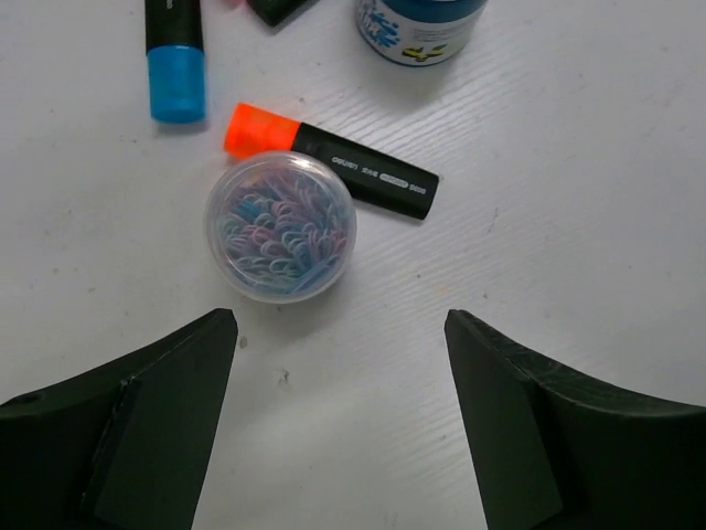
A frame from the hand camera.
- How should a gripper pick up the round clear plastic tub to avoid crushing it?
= Gently, by its sides
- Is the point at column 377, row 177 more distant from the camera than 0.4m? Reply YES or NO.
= NO
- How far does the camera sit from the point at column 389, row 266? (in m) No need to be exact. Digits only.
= 0.22
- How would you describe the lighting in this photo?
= The lighting is dim and soft, with faint shadows on the white surface.
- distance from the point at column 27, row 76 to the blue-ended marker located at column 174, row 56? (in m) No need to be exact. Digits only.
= 0.08
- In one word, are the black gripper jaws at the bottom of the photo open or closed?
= Open
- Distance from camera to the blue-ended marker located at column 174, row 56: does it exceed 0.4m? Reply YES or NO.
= NO
